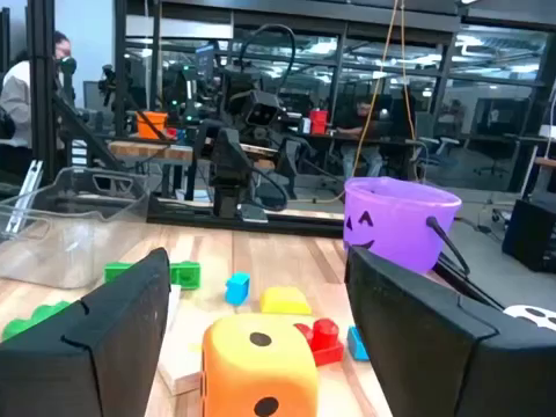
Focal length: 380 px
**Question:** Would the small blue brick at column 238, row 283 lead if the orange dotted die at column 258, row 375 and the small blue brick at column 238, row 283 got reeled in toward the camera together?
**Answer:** No.

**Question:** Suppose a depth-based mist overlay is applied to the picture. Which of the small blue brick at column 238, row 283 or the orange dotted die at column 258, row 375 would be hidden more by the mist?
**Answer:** The small blue brick.

